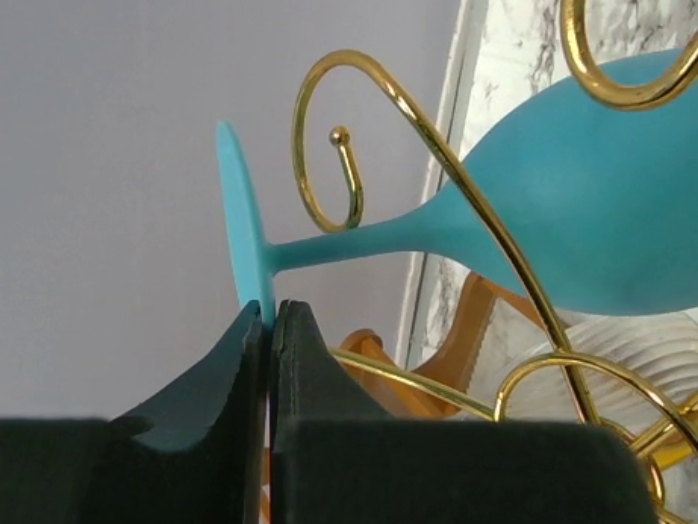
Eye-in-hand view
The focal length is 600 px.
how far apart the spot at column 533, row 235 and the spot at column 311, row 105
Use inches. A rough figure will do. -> 16 in
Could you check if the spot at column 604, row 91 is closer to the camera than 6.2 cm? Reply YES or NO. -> NO
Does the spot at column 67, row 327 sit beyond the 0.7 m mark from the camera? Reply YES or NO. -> NO
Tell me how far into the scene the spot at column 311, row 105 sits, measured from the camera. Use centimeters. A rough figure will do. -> 54 cm
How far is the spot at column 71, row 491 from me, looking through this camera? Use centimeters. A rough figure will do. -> 3 cm
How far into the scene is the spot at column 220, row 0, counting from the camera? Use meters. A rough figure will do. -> 0.45 m
